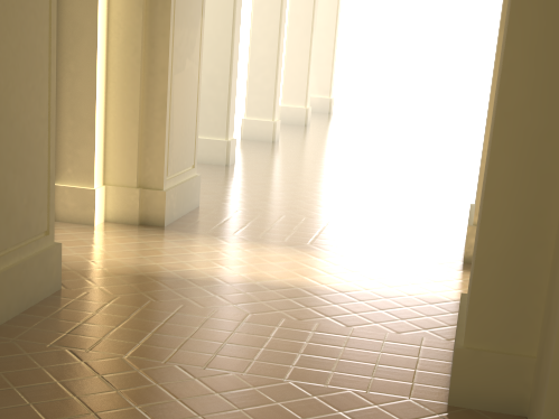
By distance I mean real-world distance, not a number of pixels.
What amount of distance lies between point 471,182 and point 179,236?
7438 millimetres

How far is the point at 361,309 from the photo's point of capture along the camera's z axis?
8837 mm

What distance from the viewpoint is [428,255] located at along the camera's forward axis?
36.8ft

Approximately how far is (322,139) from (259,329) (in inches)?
548

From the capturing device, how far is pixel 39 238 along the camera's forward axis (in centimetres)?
838

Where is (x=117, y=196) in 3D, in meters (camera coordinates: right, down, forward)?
(-1.92, -0.14, 11.63)

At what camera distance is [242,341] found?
25.3 ft

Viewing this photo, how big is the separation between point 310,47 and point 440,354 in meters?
17.0

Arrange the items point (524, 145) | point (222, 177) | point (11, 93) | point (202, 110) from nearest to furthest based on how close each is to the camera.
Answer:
point (524, 145), point (11, 93), point (222, 177), point (202, 110)

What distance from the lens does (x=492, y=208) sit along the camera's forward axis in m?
6.45

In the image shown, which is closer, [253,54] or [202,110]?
[202,110]

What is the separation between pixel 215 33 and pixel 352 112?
12.7 metres

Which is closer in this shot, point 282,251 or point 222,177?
point 282,251

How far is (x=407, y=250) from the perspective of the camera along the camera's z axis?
449 inches

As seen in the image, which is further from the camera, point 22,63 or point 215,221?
point 215,221

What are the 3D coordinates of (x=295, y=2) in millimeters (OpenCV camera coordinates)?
(363, -4820, 23811)

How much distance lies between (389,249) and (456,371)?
4.81m

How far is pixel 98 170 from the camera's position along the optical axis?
11.4 meters

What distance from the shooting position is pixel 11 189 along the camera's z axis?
7.74 m

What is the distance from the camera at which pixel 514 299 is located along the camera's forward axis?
6.52m

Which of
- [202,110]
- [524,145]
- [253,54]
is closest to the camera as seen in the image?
[524,145]

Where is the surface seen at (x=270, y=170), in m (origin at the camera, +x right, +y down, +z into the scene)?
(-0.15, -0.63, 16.64)

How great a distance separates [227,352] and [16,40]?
9.40ft
